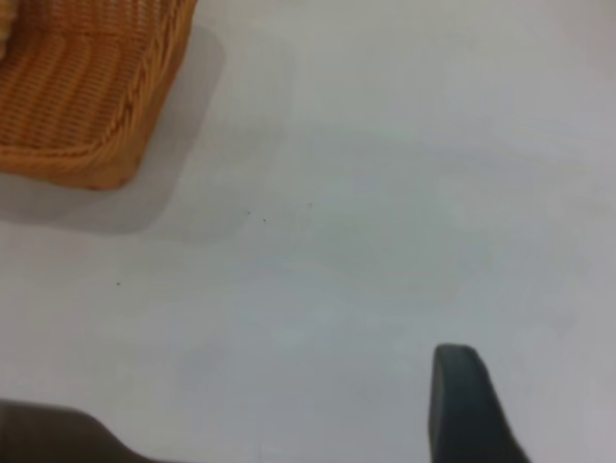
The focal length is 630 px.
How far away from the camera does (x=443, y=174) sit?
0.492 metres

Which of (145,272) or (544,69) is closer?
(145,272)

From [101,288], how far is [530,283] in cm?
30.3

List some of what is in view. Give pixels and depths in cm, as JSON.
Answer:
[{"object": "table", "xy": [191, 458], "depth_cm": 39.5}, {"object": "basket", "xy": [86, 82], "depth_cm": 50.3}]

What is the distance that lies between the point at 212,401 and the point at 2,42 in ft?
1.051

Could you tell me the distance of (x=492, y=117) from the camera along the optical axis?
0.517 metres

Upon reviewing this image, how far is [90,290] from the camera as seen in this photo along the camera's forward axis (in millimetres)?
441

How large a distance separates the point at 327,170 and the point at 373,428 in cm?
19.5

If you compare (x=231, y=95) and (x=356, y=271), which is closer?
(x=356, y=271)

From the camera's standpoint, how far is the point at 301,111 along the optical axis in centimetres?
51.4

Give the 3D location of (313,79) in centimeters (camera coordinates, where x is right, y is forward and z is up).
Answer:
(0.4, 52.9, 12.8)

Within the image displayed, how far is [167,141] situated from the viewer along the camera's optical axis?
497 millimetres

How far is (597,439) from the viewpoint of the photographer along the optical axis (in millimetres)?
408

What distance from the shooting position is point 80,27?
0.521 m

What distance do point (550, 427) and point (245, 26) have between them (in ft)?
1.304

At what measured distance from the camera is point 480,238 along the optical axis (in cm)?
46.8

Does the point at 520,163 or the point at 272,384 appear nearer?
the point at 272,384

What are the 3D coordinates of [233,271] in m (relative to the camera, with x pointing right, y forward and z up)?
(-0.053, 0.450, -0.029)
